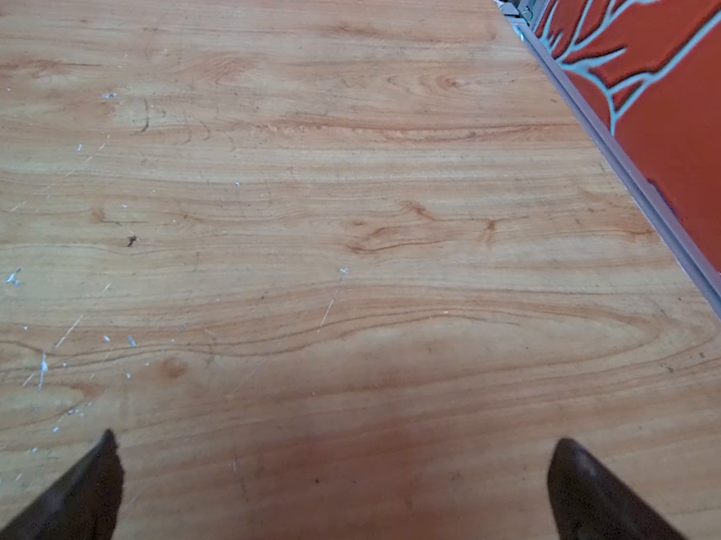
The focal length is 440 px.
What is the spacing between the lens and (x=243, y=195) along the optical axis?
22.5cm

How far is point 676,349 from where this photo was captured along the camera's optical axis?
0.738 ft

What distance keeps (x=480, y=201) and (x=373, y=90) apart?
0.349 feet

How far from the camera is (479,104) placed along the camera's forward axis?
306mm

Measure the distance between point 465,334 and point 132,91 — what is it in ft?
0.755

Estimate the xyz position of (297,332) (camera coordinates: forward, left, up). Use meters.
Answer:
(0.192, 0.028, -0.024)

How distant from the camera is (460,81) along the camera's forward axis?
0.317 metres

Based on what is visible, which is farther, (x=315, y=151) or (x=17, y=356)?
(x=315, y=151)

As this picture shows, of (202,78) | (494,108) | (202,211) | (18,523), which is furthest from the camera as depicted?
(494,108)

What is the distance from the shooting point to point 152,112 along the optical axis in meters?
0.246

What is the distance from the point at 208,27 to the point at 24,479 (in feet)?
0.906

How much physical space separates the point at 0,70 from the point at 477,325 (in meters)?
0.302

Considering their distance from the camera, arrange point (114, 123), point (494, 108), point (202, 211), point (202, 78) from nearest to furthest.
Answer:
1. point (202, 211)
2. point (114, 123)
3. point (202, 78)
4. point (494, 108)

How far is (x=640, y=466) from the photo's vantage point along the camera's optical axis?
19.2cm

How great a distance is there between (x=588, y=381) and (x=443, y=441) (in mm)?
74

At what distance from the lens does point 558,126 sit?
0.307 m

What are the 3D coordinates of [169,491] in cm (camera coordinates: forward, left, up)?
(15.4, 6.5, -6.8)

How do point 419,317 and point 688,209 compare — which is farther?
point 688,209

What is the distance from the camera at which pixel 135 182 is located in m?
0.217

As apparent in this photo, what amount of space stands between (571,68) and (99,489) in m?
0.486

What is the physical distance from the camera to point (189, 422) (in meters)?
0.166

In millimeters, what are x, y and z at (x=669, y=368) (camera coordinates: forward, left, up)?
(219, -141, -40)

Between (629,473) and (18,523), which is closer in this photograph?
(18,523)
